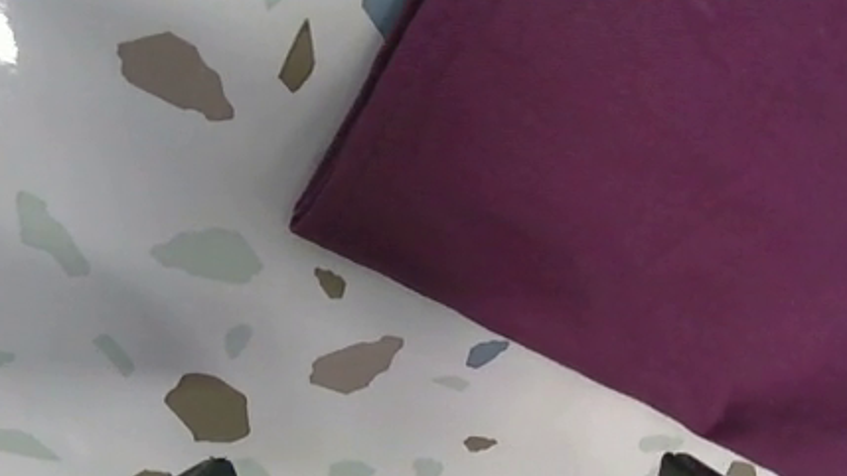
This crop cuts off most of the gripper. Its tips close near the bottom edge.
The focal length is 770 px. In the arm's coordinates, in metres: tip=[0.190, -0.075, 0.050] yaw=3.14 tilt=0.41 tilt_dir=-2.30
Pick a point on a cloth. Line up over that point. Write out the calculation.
Cloth: pixel (743, 137)
Where the gripper would land: (405, 356)
Gap right in the image ≈ 0.081 m
Gap up in the image ≈ 0.047 m
Image right, in the arm's axes = (cos(yaw), sin(yaw)) = (cos(3.14), sin(3.14)) = (-1.000, 0.002)
Image up, in the arm's axes = (-sin(yaw), cos(yaw)) = (-0.002, -1.000)
Move = gap right × image right + gap up × image up = 0.081 × (-1.000, 0.002) + 0.047 × (-0.002, -1.000) = (-0.081, -0.047) m
New position = tip + move = (0.190, -0.075) + (-0.081, -0.047) = (0.109, -0.122) m
Distance to move = √((-0.081)² + (-0.047)²) = 0.094 m
Lined up before the move (within 0.02 m)? 0.094 ≥ 0.02, so no
